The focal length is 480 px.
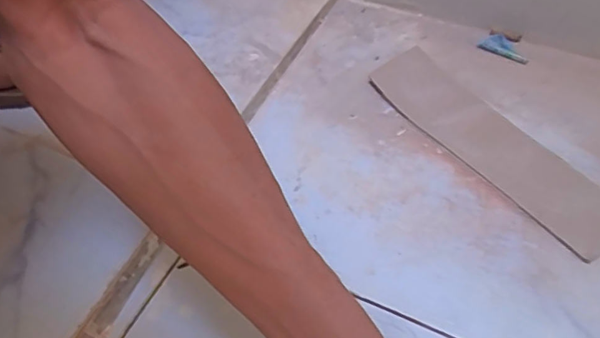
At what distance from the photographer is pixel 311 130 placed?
0.496 meters

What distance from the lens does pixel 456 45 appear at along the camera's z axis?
552 millimetres

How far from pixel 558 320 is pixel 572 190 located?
0.125 metres

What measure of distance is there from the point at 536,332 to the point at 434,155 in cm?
18.4

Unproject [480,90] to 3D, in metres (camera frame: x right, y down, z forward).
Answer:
(0.194, -0.084, 0.502)

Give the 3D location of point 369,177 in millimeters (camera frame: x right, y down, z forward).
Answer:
(68, 8, 463)

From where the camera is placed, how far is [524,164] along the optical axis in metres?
0.443

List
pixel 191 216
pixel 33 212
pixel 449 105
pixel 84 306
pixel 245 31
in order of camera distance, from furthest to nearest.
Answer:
pixel 245 31 > pixel 449 105 > pixel 33 212 > pixel 84 306 > pixel 191 216

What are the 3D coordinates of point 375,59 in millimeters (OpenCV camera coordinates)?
(88, -126, 550)

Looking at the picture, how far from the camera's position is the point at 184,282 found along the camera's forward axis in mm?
420

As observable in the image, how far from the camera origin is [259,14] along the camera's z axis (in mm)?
586

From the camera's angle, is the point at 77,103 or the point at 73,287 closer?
the point at 77,103

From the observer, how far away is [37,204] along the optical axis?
1.465ft

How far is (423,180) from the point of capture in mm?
454

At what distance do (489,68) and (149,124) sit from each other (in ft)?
1.357

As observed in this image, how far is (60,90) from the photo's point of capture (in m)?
0.251

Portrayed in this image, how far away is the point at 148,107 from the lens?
9.60 inches

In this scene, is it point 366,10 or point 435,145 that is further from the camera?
point 366,10

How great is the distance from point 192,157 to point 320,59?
0.352m

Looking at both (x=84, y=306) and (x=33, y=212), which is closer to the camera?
(x=84, y=306)

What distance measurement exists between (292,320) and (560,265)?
27.2 cm

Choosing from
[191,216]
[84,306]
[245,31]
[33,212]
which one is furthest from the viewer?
[245,31]

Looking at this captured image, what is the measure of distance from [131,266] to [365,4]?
16.42 inches
